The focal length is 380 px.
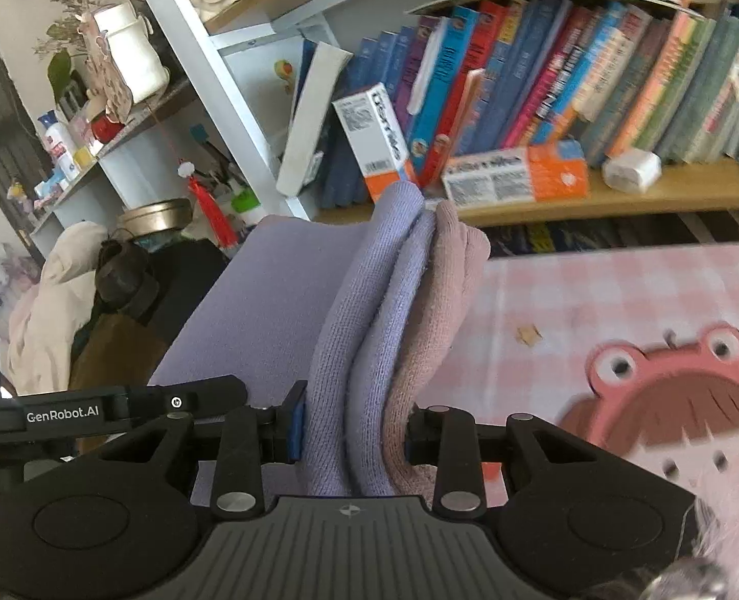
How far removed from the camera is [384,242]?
0.14m

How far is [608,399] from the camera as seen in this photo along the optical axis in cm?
20.4

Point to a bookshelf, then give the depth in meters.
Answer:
(564, 113), 0.314 meters

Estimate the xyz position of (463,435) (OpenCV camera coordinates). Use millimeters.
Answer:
(22, 31, 81)

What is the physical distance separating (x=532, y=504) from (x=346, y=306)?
0.280 ft

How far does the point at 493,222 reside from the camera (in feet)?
1.18

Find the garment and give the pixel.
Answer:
[268,297]

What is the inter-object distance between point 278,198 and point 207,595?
40.9cm

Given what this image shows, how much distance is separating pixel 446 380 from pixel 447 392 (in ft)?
0.04

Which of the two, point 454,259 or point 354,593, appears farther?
point 454,259

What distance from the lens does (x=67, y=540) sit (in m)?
0.03

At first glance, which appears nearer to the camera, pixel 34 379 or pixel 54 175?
pixel 34 379

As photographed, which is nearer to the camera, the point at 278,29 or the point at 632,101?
the point at 632,101

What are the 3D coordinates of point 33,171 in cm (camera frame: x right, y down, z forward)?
(-140.3, -55.2, 107.4)

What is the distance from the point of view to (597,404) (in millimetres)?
205

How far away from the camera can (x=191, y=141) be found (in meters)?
0.74

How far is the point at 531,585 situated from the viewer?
0.120 feet

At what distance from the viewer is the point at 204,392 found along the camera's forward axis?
0.483 feet

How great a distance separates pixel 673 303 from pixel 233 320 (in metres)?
0.31
